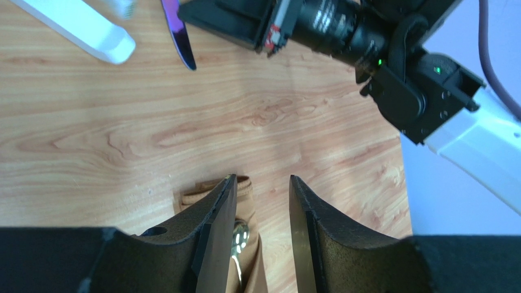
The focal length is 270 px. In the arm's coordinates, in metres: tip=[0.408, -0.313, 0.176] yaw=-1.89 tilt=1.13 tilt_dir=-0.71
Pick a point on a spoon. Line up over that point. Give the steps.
Spoon: pixel (241, 230)
Where the gripper would land: (165, 180)
Gap right in the picture ≈ 0.083 m
Gap up in the picture ≈ -0.057 m
Picture right, in the arm's axes = (cos(yaw), sin(yaw)) = (cos(-1.89), sin(-1.89)) = (-0.314, -0.949)
Picture up, in the arm's axes = (-sin(yaw), cos(yaw)) = (0.949, -0.314)
Move = gap right × picture right + gap up × picture up = 0.083 × (-0.314, -0.949) + (-0.057) × (0.949, -0.314) = (-0.080, -0.061) m
Goal = tip + move = (0.408, -0.313) + (-0.080, -0.061) = (0.328, -0.374) m
Distance to move = √((-0.080)² + (-0.061)²) = 0.101 m
Lined up to begin with (within 0.02 m)? 0.101 ≥ 0.02, so no
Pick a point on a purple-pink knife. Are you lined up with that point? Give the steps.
Purple-pink knife: pixel (185, 53)
Where the gripper would land: (165, 180)
Gap right in the picture ≈ 0.011 m
Gap up in the picture ≈ 0.138 m
Picture right, in the arm's axes = (cos(yaw), sin(yaw)) = (cos(-1.89), sin(-1.89)) = (-0.314, -0.949)
Picture up, in the arm's axes = (-sin(yaw), cos(yaw)) = (0.949, -0.314)
Move = gap right × picture right + gap up × picture up = 0.011 × (-0.314, -0.949) + 0.138 × (0.949, -0.314) = (0.128, -0.054) m
Goal = tip + move = (0.408, -0.313) + (0.128, -0.054) = (0.536, -0.367) m
Distance to move = √(0.128² + (-0.054)²) = 0.139 m
Lined up (within 0.02 m)? 0.139 ≥ 0.02, so no
